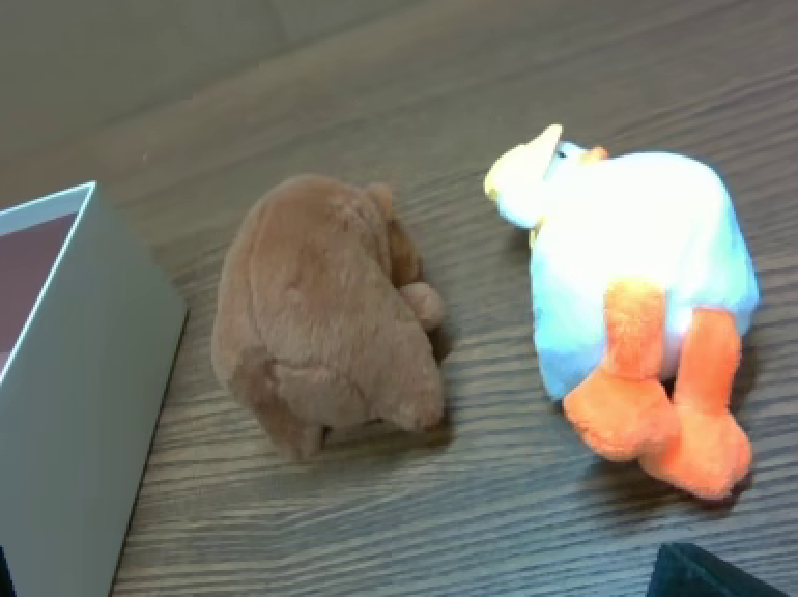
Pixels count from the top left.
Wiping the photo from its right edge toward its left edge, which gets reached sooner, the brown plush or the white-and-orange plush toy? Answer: the white-and-orange plush toy
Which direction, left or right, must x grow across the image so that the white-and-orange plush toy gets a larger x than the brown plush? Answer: right
